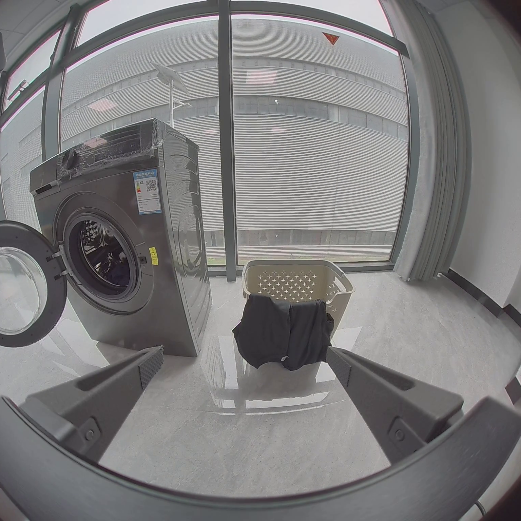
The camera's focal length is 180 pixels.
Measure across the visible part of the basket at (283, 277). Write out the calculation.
Real span ≈ 40.6 cm
Opposite edges: (246, 262), (347, 305)
Span in the image = √((347 - 246)² + (305 - 262)²) = 110 px
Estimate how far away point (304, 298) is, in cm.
79.0
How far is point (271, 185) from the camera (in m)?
1.098
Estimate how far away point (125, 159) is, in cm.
34.9
